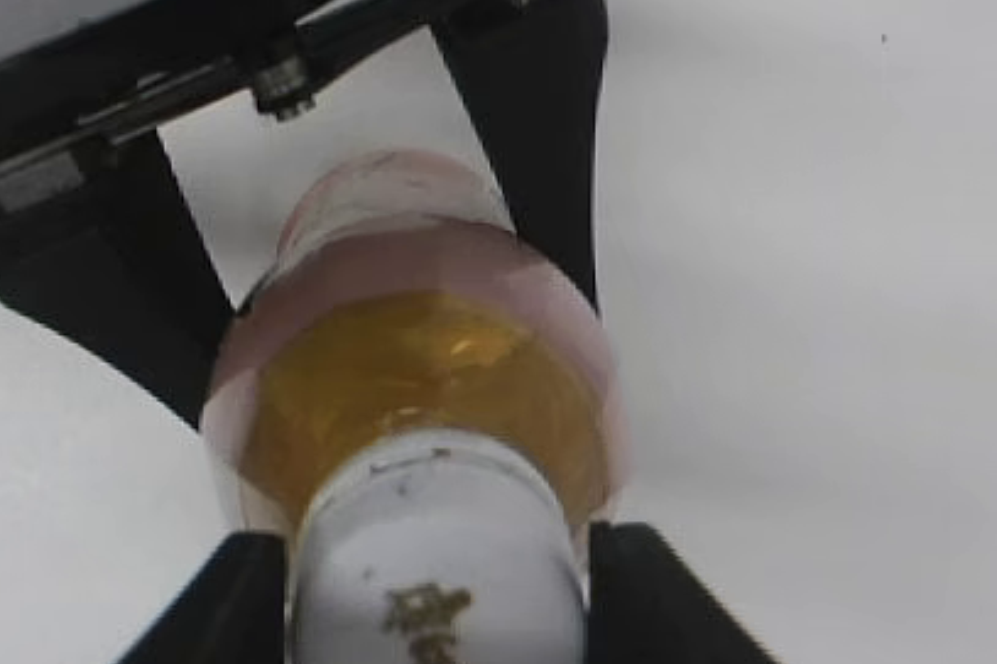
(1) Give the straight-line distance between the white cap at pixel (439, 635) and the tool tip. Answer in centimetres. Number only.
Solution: 1
